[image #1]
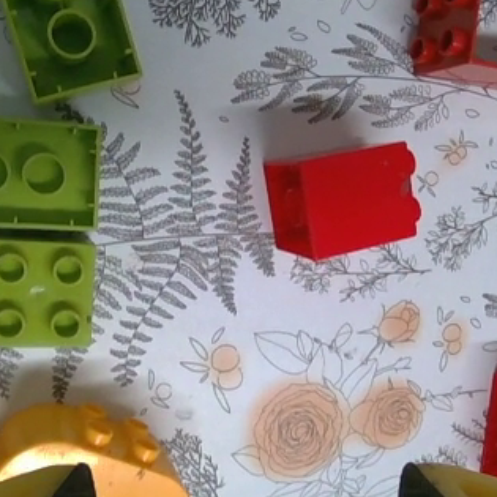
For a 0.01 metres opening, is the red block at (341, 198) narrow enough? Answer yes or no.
no
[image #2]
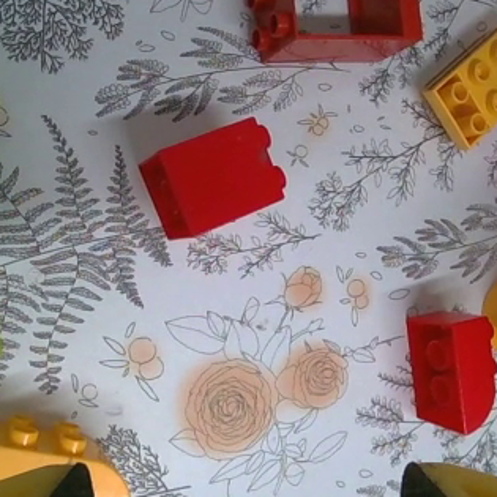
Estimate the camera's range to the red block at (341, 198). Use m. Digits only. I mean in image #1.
0.19
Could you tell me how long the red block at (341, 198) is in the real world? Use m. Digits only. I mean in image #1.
0.05
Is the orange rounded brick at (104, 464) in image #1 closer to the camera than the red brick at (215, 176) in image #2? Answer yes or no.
yes
